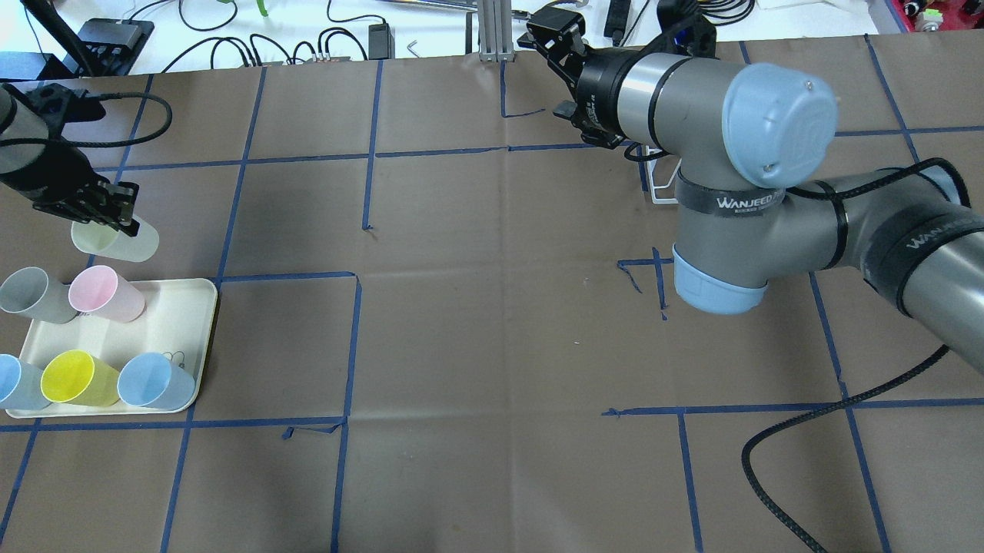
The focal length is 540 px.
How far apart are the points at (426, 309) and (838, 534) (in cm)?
65.0
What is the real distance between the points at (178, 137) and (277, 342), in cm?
49.5
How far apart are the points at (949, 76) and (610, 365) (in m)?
0.86
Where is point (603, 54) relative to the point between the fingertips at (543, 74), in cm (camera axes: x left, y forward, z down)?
-4.3, -12.3, 2.7
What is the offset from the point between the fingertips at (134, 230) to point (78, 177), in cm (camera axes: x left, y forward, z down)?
-2.5, -13.0, -4.8
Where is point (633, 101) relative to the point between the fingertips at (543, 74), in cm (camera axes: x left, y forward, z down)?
-5.8, -17.0, 8.5
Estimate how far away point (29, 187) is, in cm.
56.4
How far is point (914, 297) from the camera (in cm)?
37.0
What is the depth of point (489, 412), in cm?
79.0
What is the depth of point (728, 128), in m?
0.36
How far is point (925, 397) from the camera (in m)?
0.77
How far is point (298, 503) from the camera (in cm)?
75.1
